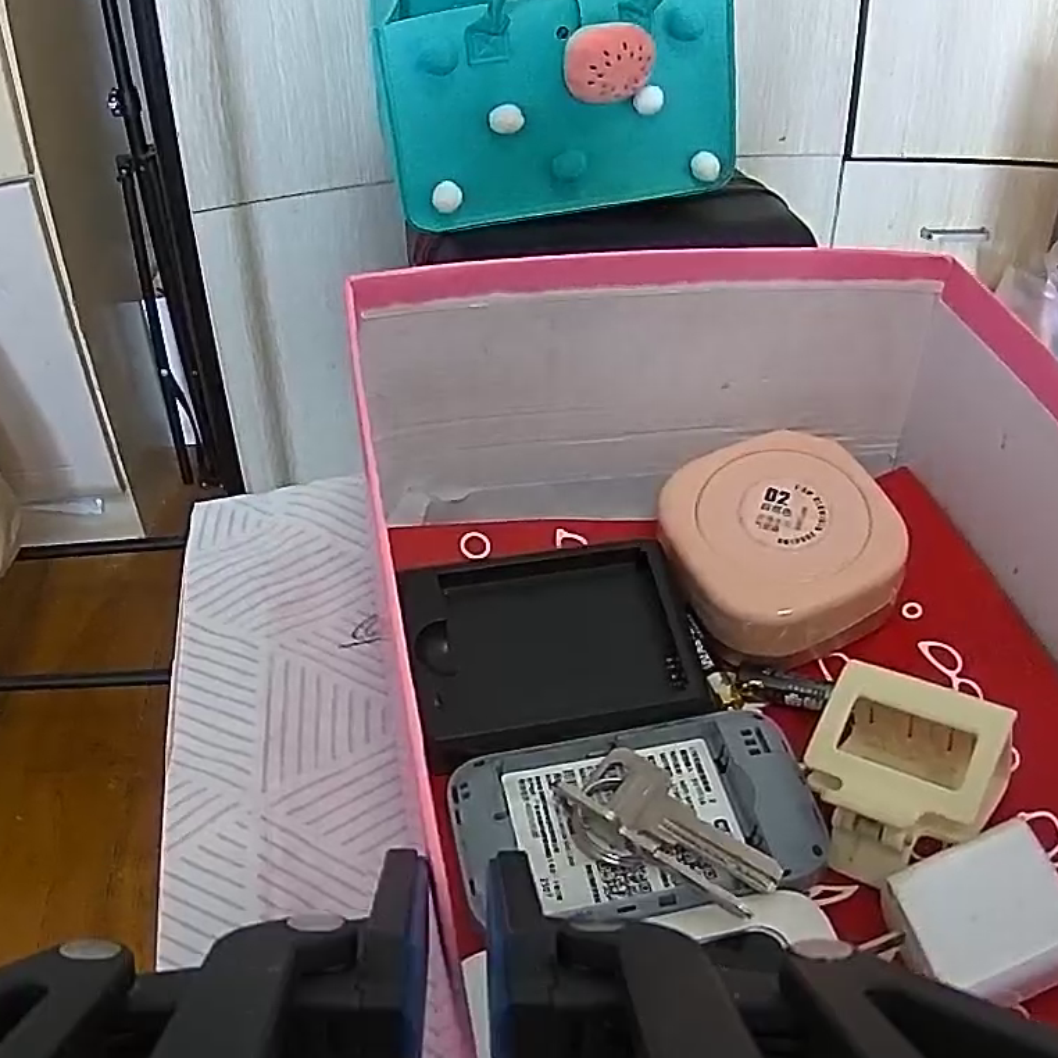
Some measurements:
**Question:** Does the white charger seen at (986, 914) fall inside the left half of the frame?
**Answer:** No.

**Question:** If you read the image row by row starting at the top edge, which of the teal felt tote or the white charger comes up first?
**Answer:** The teal felt tote.

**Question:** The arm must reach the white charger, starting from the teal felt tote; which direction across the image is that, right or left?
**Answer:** Right.

